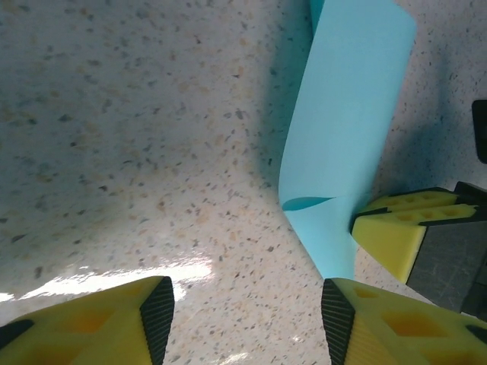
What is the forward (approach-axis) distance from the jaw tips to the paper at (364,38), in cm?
Close to 9.8 cm.
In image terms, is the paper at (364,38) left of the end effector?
No
